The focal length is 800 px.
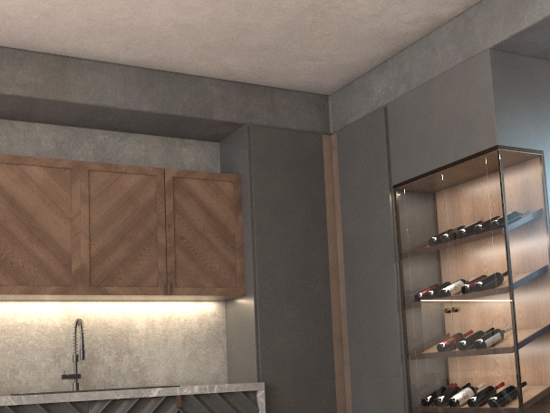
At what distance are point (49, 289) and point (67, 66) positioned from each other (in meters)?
1.41

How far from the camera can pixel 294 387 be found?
5410mm

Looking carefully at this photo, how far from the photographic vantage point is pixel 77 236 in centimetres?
511

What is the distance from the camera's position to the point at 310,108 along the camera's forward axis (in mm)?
5963

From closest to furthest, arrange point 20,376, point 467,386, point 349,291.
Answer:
point 467,386 < point 20,376 < point 349,291

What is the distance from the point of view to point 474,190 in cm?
456

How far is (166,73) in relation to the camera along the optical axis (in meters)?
5.48

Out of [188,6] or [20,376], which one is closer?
[188,6]

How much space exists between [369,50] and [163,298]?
2154mm

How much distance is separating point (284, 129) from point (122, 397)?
7.31 feet

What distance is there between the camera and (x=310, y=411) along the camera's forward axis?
17.8 ft

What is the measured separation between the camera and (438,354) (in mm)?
4751

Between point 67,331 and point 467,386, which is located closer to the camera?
point 467,386

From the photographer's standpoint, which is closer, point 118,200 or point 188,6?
point 188,6

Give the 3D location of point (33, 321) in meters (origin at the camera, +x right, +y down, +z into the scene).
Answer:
(-1.56, 0.75, 5.23)

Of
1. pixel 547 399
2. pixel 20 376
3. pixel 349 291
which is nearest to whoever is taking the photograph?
pixel 547 399

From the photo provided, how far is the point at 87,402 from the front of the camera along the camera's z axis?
4.71 m

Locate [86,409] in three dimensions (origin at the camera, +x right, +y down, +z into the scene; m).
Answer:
(-1.11, 1.20, 4.70)

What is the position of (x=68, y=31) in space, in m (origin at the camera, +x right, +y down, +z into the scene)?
(-1.21, -1.02, 4.84)

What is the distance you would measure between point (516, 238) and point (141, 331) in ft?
8.64

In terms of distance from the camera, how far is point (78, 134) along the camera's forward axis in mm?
5624

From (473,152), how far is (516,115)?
1.03ft

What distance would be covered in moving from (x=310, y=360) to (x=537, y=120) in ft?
7.27
